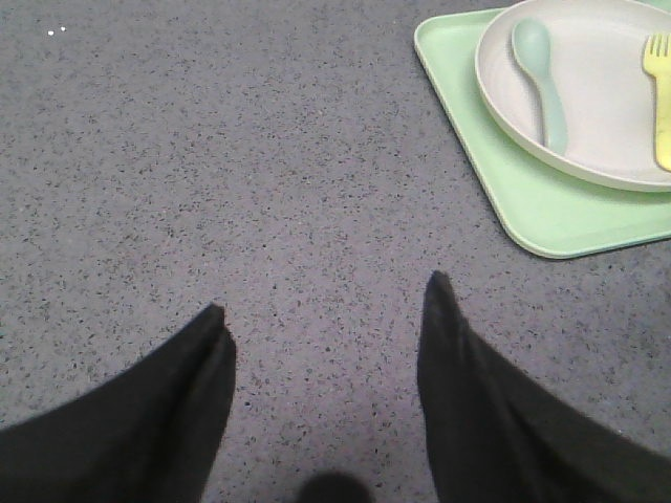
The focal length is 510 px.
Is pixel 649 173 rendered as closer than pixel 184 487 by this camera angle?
No

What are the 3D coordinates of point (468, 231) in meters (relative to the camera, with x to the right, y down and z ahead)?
(0.093, 0.002, 0.363)

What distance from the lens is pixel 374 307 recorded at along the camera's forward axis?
32.9 cm

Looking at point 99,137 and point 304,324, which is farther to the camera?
point 99,137

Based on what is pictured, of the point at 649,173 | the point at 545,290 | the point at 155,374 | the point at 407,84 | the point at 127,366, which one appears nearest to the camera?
the point at 155,374

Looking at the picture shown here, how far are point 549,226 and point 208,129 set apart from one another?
0.271m

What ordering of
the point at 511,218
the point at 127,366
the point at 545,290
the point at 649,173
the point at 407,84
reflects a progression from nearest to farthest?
the point at 127,366
the point at 545,290
the point at 511,218
the point at 649,173
the point at 407,84

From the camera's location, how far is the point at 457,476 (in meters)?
0.092

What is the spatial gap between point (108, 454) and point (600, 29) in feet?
1.832

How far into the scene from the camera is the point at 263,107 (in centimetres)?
43.2

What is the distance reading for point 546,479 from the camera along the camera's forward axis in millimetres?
67

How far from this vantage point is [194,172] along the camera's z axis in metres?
0.390

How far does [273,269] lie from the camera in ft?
1.124

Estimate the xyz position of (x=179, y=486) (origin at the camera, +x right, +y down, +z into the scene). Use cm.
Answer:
(-2.5, 4.2, 8.4)

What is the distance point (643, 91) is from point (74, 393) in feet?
1.602

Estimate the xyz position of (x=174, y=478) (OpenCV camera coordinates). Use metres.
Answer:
(-0.026, 0.040, 0.082)

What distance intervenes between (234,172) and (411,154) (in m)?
0.138

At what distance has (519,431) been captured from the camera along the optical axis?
74mm

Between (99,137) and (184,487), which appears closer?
(184,487)

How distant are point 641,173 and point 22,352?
44.1cm

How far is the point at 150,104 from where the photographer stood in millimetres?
432

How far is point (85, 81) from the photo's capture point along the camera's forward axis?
44.7cm

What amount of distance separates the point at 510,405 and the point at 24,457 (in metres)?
0.065
